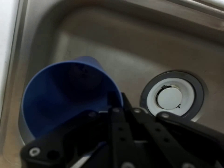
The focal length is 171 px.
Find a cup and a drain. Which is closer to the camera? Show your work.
Cup: pixel (48, 95), depth ≈ 19.7 cm
Drain: pixel (169, 98), depth ≈ 54.4 cm
Depths: 19.7 < 54.4
Closer: cup
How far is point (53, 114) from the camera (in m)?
0.19
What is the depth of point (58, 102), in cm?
21.4
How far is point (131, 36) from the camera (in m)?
0.45
